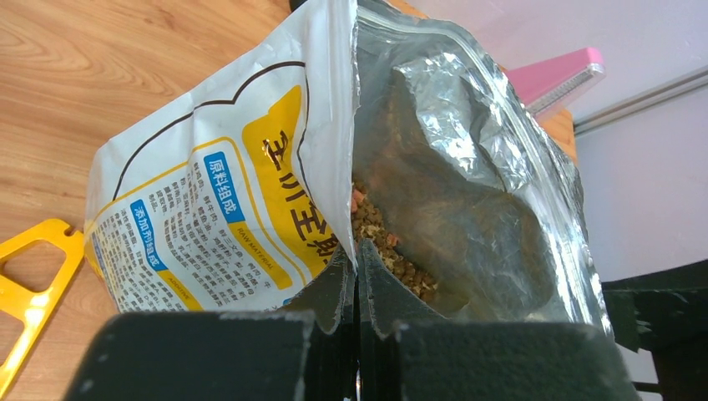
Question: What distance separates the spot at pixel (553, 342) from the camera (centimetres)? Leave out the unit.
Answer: 3.4

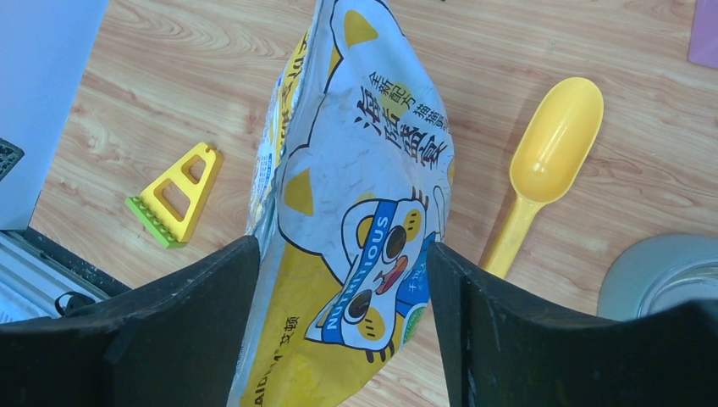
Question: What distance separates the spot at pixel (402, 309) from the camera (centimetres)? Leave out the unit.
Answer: 27.0

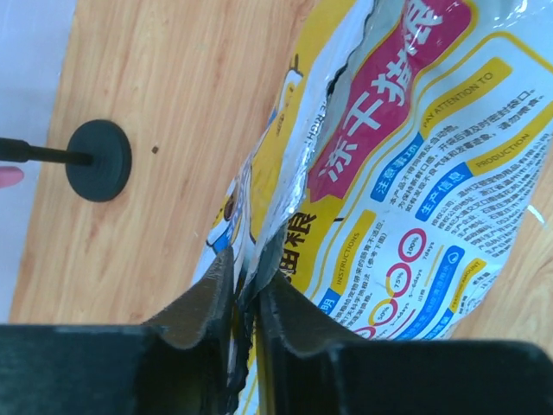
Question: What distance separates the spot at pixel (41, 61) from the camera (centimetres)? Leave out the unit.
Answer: 48.9

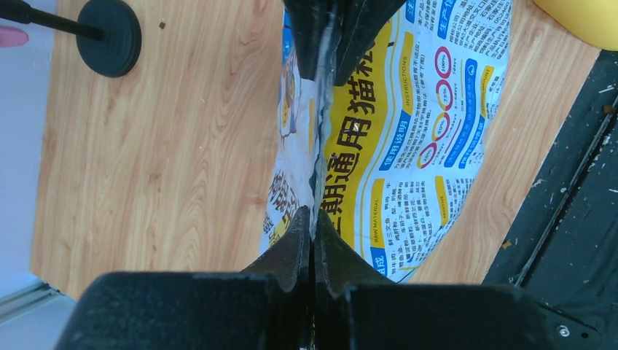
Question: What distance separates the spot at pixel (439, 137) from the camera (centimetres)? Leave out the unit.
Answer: 19.3

